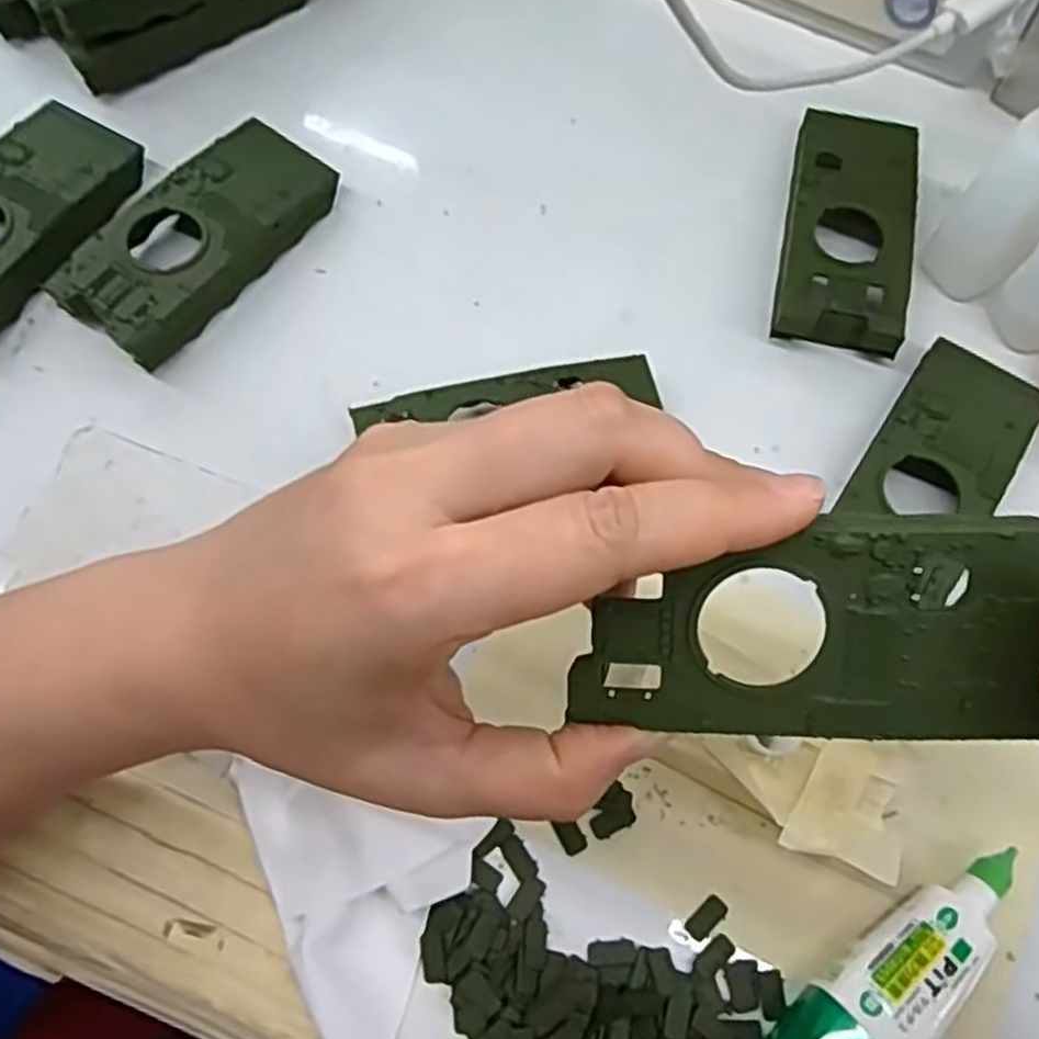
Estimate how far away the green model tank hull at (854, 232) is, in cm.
33.4
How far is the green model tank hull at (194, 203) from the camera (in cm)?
32.6
